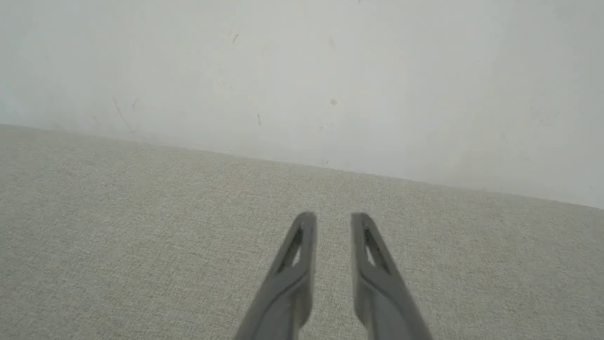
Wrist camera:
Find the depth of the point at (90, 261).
11.3 inches.
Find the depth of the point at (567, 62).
16.5 inches.
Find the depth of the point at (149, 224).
13.0 inches.
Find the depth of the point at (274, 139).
23.7 inches.
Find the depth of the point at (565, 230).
13.7 inches.
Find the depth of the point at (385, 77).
19.5 inches.
